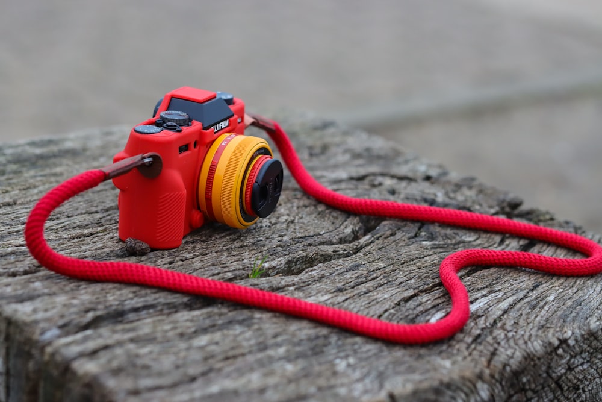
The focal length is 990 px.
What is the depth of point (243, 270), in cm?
59.5
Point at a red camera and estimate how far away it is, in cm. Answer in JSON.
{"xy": [196, 170], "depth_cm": 61.5}
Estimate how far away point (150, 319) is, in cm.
53.6
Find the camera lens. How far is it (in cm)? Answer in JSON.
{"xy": [239, 181], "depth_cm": 60.9}
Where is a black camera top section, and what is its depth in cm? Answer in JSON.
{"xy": [204, 111], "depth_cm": 61.5}
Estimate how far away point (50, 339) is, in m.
0.512
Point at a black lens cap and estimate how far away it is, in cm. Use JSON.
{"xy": [267, 188], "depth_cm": 62.6}
